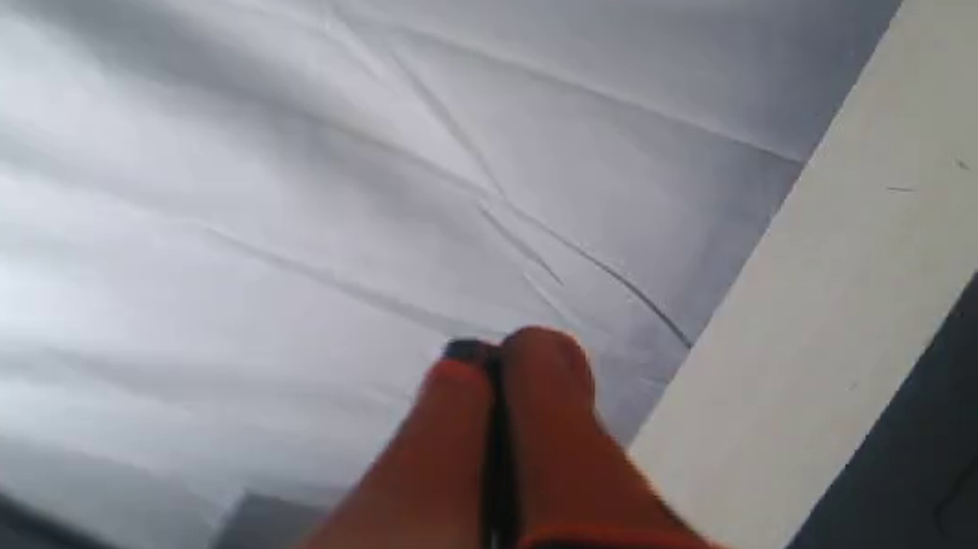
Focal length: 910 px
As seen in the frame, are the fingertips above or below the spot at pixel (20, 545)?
above

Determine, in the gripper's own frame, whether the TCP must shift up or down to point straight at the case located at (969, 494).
down

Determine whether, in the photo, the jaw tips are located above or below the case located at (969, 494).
above

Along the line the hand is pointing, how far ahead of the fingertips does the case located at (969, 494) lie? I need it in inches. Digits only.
7.5

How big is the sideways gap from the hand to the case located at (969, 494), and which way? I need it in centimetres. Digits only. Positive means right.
18.7

